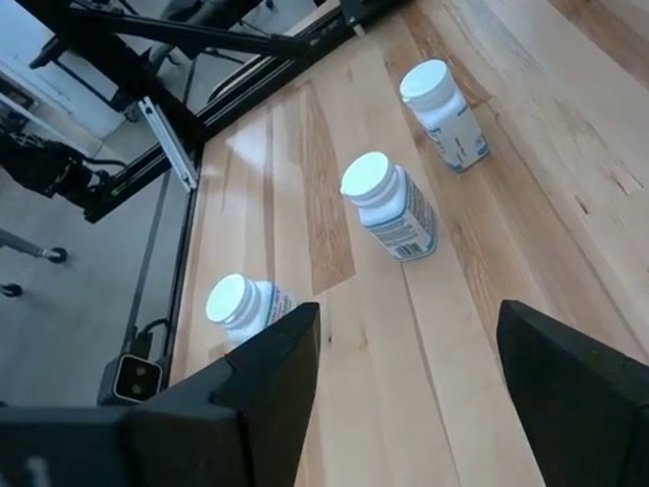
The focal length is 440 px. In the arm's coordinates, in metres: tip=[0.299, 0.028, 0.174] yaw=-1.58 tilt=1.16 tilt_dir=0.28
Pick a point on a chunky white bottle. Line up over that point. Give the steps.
Chunky white bottle: pixel (433, 96)
Where the gripper would land: (581, 478)
Error right in the picture ≈ -0.012 m
Error up in the picture ≈ 0.245 m
Picture right, in the arm's axes = (cos(yaw), sin(yaw)) = (cos(-1.58), sin(-1.58)) = (-0.009, -1.000)
Picture up, in the arm's axes = (-sin(yaw), cos(yaw)) = (1.000, -0.009)
Move = error right × picture right + error up × picture up = -0.012 × (-0.009, -1.000) + 0.245 × (1.000, -0.009) = (0.245, 0.010) m
New position = tip + move = (0.299, 0.028) + (0.245, 0.010) = (0.544, 0.038) m
Distance to move = √(0.245² + 0.010²) = 0.245 m
Lined up already (within 0.02 m)? 0.245 ≥ 0.02, so no
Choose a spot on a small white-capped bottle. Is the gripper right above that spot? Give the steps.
Small white-capped bottle: pixel (249, 303)
Where the gripper would land: (581, 478)
Error right in the picture ≈ -0.180 m
Error up in the picture ≈ 0.124 m
Picture right, in the arm's axes = (cos(yaw), sin(yaw)) = (cos(-1.58), sin(-1.58)) = (-0.009, -1.000)
Picture up, in the arm's axes = (-sin(yaw), cos(yaw)) = (1.000, -0.009)
Move = error right × picture right + error up × picture up = -0.180 × (-0.009, -1.000) + 0.124 × (1.000, -0.009) = (0.126, 0.179) m
New position = tip + move = (0.299, 0.028) + (0.126, 0.179) = (0.425, 0.207) m
Distance to move = √(0.126² + 0.179²) = 0.219 m
Lined up (within 0.02 m)? 0.219 ≥ 0.02, so no
